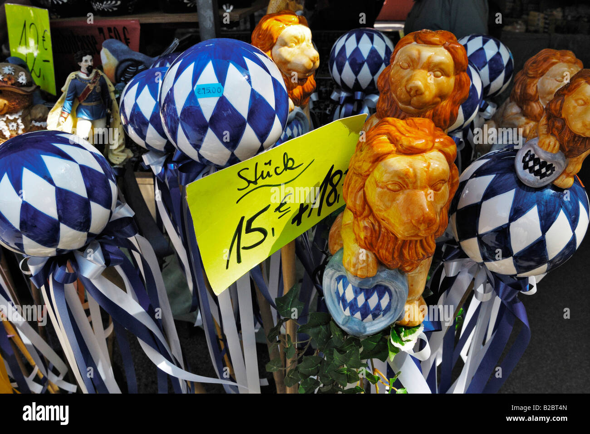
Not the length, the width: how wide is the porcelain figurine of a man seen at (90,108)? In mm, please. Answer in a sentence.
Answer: From the image, the width of the porcelain figurine of a man seen at (90,108) is estimated at 116 millimetres.
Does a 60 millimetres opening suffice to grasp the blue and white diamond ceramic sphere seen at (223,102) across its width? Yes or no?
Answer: no
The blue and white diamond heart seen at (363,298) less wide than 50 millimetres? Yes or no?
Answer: no
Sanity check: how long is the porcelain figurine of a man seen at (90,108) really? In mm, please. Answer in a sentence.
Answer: The longest visible dimension of the porcelain figurine of a man seen at (90,108) is 182 millimetres.
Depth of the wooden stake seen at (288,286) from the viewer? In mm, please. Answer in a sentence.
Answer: Relative to the camera, the wooden stake seen at (288,286) sits at a depth of 761 millimetres.
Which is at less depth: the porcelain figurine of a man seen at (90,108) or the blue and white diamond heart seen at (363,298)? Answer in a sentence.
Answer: Out of the porcelain figurine of a man seen at (90,108) and the blue and white diamond heart seen at (363,298), closest to the camera is the blue and white diamond heart.
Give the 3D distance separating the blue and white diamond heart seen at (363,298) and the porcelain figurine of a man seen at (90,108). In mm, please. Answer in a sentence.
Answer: Going straight from the blue and white diamond heart seen at (363,298) to the porcelain figurine of a man seen at (90,108) covers 590 millimetres.
